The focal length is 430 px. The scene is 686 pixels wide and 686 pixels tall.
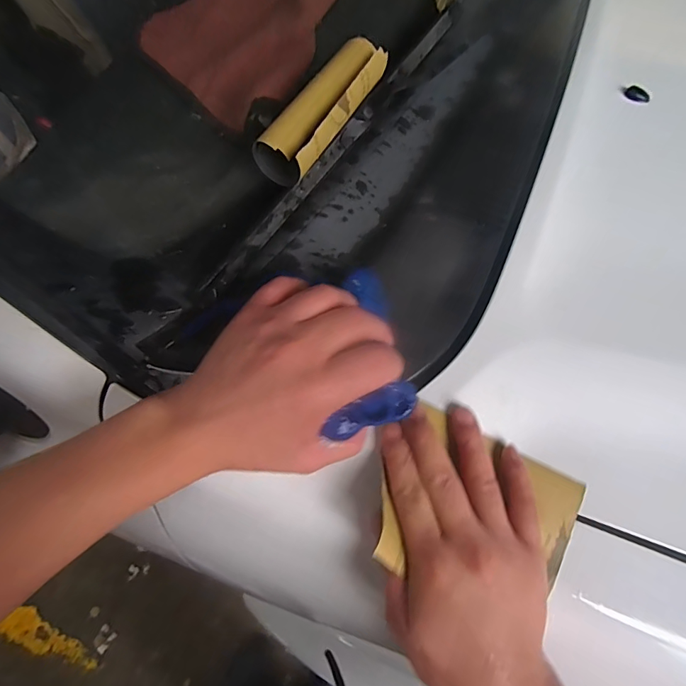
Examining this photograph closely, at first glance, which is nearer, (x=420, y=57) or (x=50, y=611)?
(x=420, y=57)

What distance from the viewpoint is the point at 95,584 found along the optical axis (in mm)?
1323

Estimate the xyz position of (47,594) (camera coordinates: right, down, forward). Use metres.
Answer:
(-0.904, 0.771, 1.304)

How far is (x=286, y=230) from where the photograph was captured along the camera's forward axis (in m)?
0.343

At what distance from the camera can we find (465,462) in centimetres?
28.0

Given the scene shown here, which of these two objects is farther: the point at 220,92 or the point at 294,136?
the point at 220,92

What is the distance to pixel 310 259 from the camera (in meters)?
0.346

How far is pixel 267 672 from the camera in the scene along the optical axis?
1.199 m

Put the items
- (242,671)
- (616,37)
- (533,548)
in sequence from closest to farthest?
1. (533,548)
2. (616,37)
3. (242,671)

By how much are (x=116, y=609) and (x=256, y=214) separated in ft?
4.859

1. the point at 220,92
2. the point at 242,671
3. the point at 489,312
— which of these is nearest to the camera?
the point at 489,312

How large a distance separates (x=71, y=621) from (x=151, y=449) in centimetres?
149.0

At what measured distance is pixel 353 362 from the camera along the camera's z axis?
0.235 meters

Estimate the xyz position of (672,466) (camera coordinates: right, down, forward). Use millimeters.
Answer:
(976, 367, 1263)

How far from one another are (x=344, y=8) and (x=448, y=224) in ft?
1.035

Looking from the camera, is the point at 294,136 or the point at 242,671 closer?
the point at 294,136

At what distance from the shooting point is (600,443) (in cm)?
125.0

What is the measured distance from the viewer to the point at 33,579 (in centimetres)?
22.5

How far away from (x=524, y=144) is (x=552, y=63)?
0.479 ft

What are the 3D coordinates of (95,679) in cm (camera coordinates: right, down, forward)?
(-71.8, 97.7, 123.5)

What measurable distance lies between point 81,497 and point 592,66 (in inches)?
24.95

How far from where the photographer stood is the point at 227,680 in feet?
3.894

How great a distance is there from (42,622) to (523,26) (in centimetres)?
182.0
